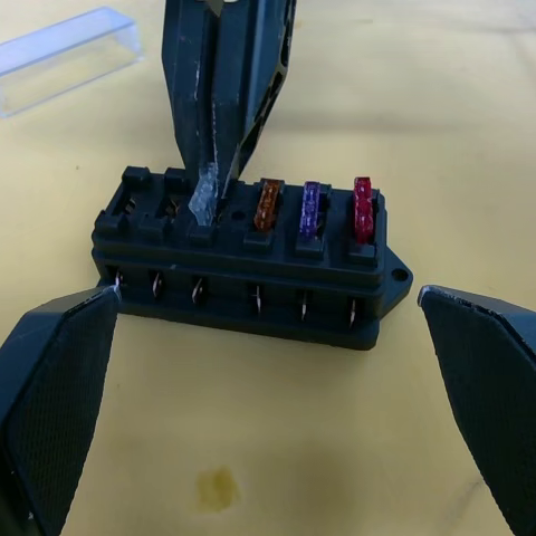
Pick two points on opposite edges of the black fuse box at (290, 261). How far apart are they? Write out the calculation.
Real size ≈ 10.3 cm
Edge pixels: (93, 240), (411, 274)
Apparent size = √((411 − 93)² + (274 − 240)²) = 320 px
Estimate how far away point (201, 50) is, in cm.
12.3
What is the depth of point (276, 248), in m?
0.130
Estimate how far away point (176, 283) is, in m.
0.141
